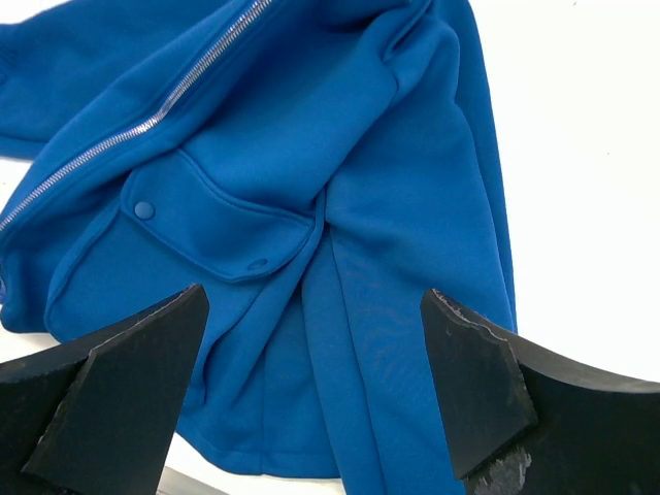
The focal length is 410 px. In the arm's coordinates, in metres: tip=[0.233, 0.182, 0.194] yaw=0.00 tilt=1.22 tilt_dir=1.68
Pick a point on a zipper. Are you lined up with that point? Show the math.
Zipper: pixel (58, 175)
Spot straight below the gripper: (378, 338)
Gap right in the image ≈ -0.238 m
Gap up in the image ≈ 0.122 m
Image right, in the arm's axes = (cos(yaw), sin(yaw)) = (cos(0.00), sin(0.00)) = (1.000, 0.000)
Image up, in the arm's axes = (-sin(yaw), cos(yaw)) = (0.000, 1.000)
Move = gap right · image right + gap up · image up = -0.238 · (1.000, 0.000) + 0.122 · (0.000, 1.000) = (-0.238, 0.122) m
New position = tip + move = (0.233, 0.182) + (-0.238, 0.122) = (-0.005, 0.304) m
Distance to move = √((-0.238)² + 0.122²) = 0.267 m
Lined up (within 0.02 m)? 0.267 ≥ 0.02, so no
